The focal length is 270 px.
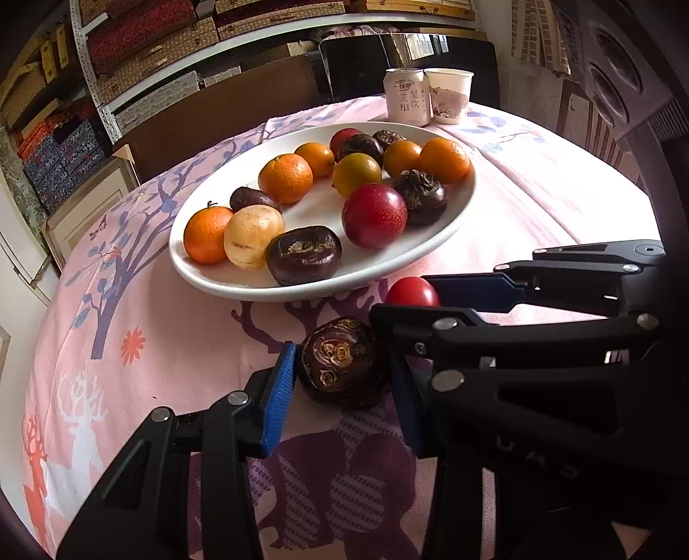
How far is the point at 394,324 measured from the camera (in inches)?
4.05

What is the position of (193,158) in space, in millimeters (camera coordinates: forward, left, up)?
(415, 286, 242)

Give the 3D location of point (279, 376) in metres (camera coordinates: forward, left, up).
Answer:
(0.092, 0.023, -0.034)

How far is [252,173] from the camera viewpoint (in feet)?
0.861

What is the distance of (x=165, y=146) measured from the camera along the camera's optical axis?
2.608ft

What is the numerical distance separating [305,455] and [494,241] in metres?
0.176

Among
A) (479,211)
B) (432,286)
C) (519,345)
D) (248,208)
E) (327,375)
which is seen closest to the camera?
(519,345)

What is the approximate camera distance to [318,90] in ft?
2.894

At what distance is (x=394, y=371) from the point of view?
9.8cm

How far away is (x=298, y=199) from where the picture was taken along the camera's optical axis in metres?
0.214

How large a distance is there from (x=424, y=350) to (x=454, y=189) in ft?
0.442

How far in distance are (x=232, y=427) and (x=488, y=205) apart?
22.4cm

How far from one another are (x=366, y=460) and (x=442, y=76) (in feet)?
1.356

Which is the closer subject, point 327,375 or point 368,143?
point 327,375

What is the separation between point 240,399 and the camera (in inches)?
2.94

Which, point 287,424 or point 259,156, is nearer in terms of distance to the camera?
point 287,424

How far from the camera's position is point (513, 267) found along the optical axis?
0.324 ft

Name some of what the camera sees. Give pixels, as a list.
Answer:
- dark water chestnut (342,364)
